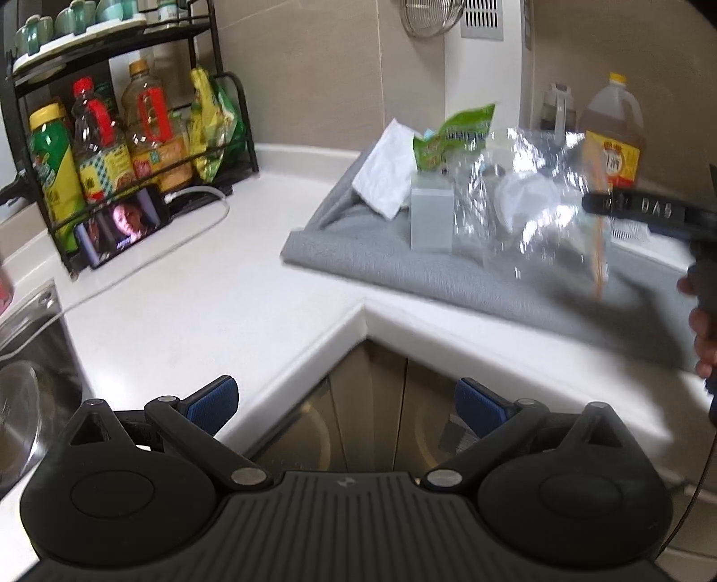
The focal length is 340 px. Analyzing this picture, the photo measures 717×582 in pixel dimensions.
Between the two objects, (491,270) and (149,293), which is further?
(149,293)

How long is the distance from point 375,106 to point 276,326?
35.1 cm

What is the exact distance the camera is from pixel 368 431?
489 mm

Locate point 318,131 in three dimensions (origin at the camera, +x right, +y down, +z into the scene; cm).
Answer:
(-5.5, -28.9, 52.0)

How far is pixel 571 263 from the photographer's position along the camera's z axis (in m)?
0.283

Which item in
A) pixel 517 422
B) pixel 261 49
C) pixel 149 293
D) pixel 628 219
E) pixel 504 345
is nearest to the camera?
pixel 517 422

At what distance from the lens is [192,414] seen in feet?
0.332

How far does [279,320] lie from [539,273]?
0.848 feet

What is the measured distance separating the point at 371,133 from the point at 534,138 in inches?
10.04

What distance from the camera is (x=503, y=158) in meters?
0.303

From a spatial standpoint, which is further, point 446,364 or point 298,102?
point 298,102

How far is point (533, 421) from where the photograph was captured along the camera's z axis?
0.263 ft

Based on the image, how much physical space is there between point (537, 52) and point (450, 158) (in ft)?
1.634

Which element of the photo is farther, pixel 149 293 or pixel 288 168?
pixel 288 168

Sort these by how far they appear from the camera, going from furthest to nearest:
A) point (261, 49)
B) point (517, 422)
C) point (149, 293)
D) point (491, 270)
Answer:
point (261, 49), point (149, 293), point (491, 270), point (517, 422)

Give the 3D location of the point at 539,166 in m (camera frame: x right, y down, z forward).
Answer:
(0.195, -0.138, 0.285)

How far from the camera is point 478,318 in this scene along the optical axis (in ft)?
0.928

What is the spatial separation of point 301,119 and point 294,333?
423 mm

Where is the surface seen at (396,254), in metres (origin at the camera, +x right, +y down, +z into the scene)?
(0.044, -0.043, 0.317)

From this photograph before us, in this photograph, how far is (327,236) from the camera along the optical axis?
1.136ft

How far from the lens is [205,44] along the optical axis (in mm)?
508

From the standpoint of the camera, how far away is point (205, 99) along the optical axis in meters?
0.460

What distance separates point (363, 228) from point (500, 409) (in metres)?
0.318
